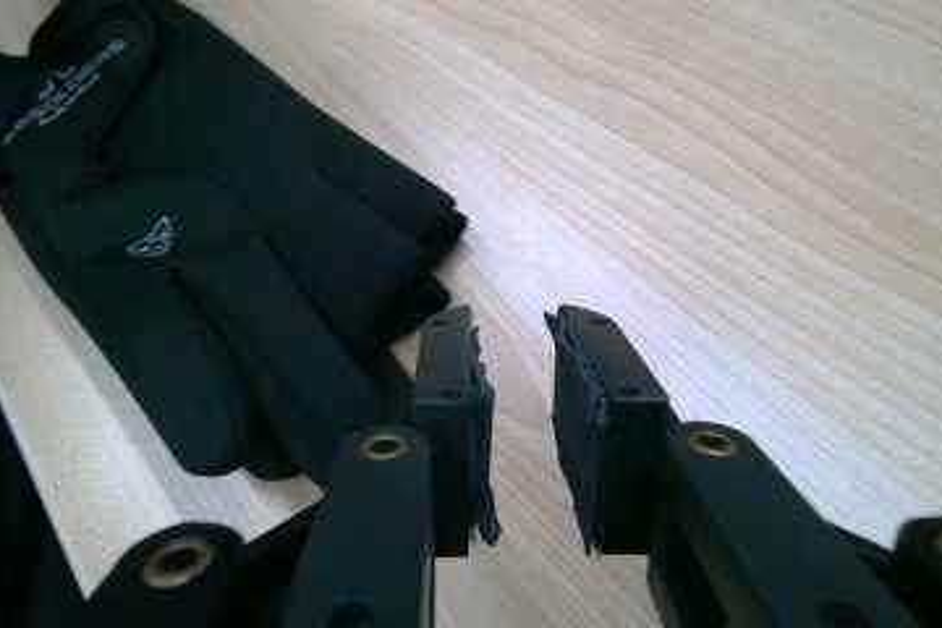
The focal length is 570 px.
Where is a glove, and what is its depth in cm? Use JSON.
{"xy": [234, 242], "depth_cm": 16.6}
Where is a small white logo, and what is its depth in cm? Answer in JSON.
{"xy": [155, 244], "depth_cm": 16.7}
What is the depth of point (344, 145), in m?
0.184
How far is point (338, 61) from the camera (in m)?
0.241
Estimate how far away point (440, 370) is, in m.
0.083
